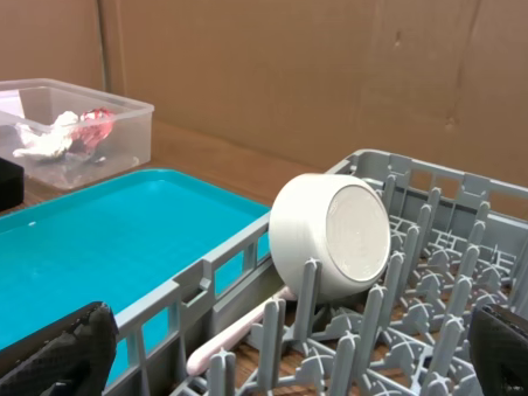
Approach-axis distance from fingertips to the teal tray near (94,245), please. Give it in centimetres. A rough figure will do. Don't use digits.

Twenty-eight centimetres

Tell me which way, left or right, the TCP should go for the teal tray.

Left

